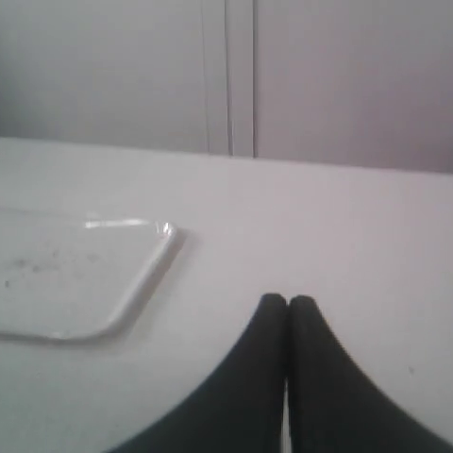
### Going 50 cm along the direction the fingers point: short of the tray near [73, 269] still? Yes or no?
No.

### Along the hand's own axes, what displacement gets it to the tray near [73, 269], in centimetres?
Left by 20.9 cm, down by 14.9 cm and forward by 31.6 cm.

